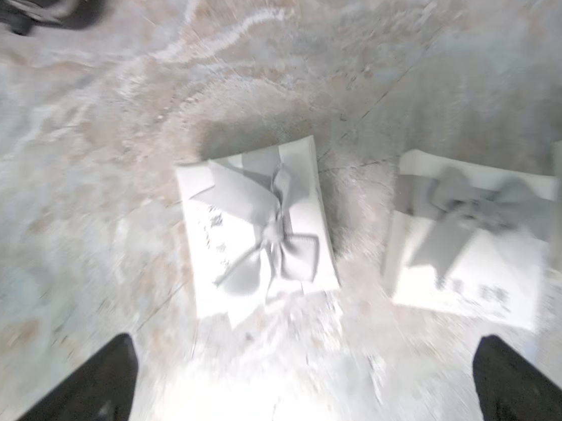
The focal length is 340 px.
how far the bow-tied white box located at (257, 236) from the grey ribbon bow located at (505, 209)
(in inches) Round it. Around 5 inches
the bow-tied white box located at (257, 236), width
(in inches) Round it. Around 3 inches
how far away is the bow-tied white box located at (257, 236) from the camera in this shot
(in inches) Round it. Around 7 inches
